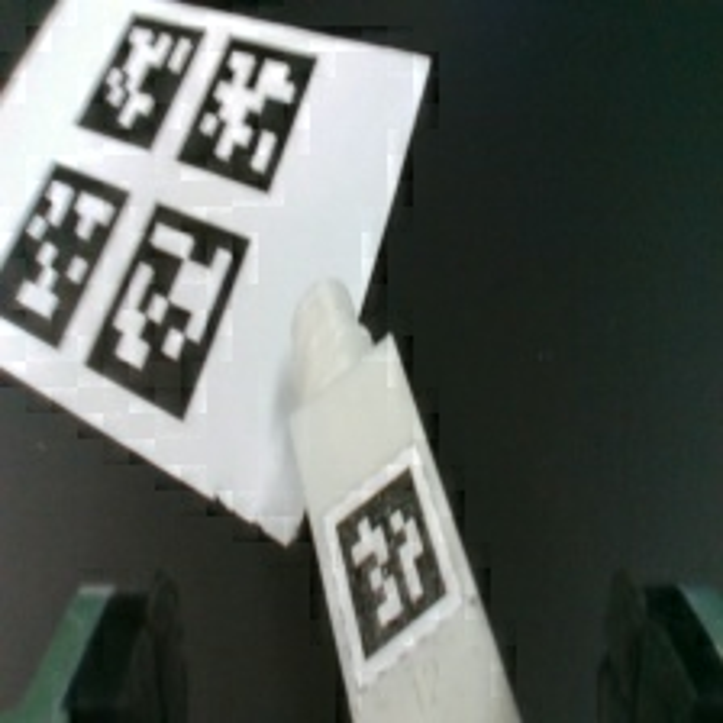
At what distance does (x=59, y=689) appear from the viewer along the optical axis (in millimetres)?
66

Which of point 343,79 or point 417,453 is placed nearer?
point 417,453

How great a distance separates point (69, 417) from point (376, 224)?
0.389 ft

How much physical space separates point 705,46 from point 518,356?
109 millimetres

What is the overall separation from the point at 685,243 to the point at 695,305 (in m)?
0.014

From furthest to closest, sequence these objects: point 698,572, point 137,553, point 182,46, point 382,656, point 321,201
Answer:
point 182,46 > point 321,201 > point 137,553 > point 698,572 > point 382,656

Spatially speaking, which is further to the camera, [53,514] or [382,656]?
[53,514]

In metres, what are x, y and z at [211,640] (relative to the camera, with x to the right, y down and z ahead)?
(-0.045, 0.047, 0.148)

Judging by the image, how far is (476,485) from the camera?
0.150 meters

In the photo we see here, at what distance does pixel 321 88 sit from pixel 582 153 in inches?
4.23

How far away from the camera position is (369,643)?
110 millimetres

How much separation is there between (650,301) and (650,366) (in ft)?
0.046

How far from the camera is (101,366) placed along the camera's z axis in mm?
191

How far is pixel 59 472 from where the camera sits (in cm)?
17.8

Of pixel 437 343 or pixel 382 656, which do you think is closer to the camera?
pixel 382 656

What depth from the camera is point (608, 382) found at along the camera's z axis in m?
0.154

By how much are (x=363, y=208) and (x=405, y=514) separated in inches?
3.66

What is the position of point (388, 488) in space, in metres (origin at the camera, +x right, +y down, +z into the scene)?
(0.005, 0.018, 0.121)

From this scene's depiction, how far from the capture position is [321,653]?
5.57 inches

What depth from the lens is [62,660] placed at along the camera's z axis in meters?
0.070

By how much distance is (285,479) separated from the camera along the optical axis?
0.530ft

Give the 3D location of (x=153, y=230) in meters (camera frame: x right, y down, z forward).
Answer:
(-0.088, -0.029, 0.210)

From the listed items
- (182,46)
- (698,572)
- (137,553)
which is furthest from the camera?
(182,46)
